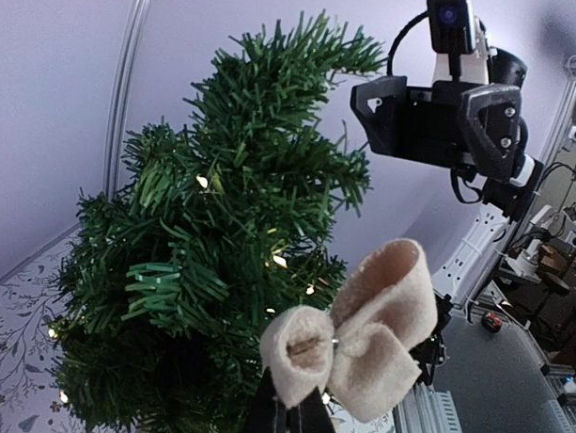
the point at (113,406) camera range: 4.5 in
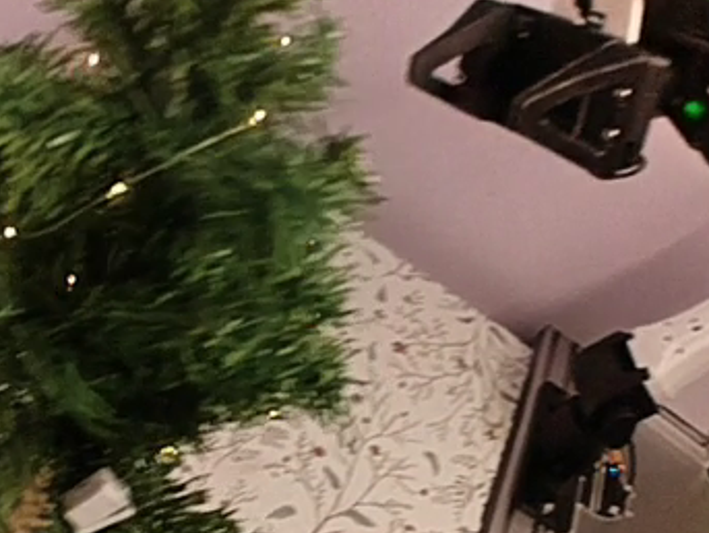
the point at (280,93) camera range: 8.8 in
